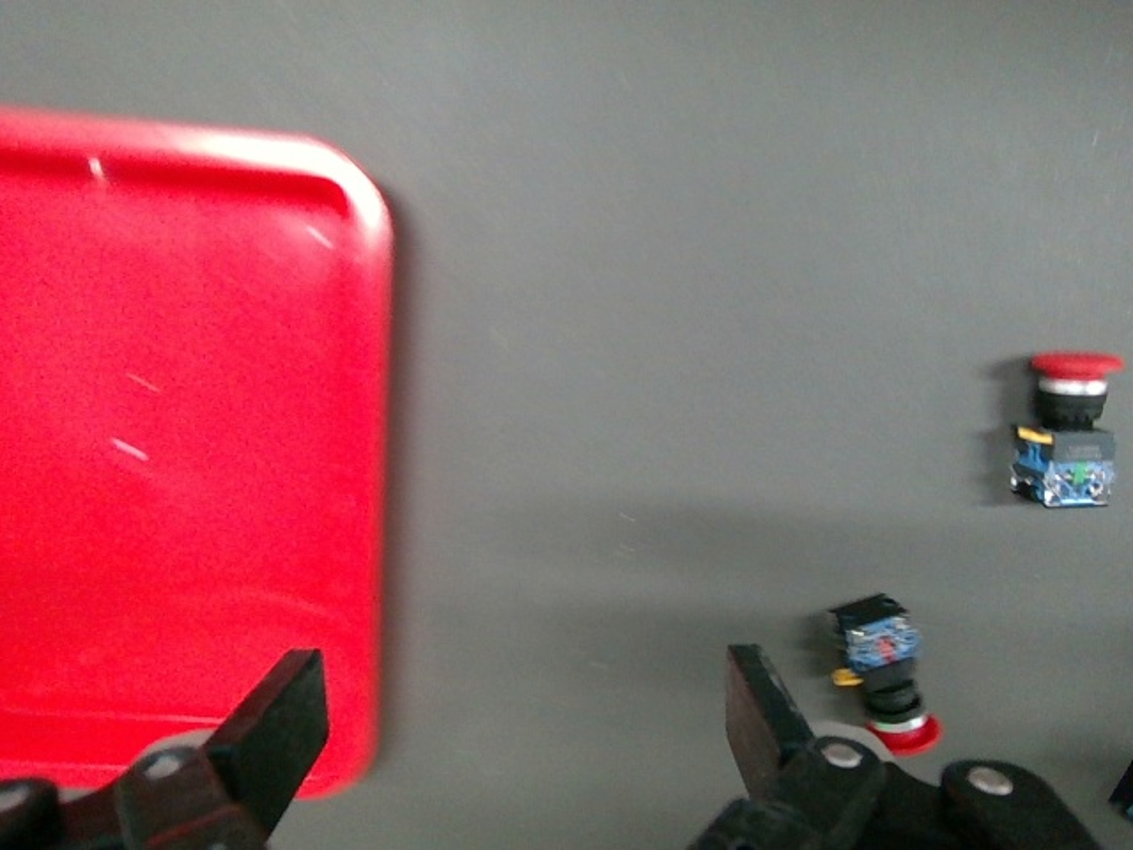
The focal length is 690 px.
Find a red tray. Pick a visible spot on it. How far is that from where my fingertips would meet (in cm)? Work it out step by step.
Where the fingertips would meet: pixel (528, 692), depth ≈ 16.4 cm
Red tray: pixel (179, 443), depth ≈ 35.9 cm
Forward = object depth - fingertip depth = 35.9 - 16.4 = 19.5 cm
Right of the fingertips ≈ -19.7 cm
Down from the fingertips ≈ -5.6 cm
Distance = sqrt(forward^2 + right^2 + down^2) = sqrt(19.5^2 + (-19.7)^2 + (-5.6)^2) = 28.3 cm
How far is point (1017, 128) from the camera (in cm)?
34.6
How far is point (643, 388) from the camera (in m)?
0.362
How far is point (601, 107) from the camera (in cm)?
34.0
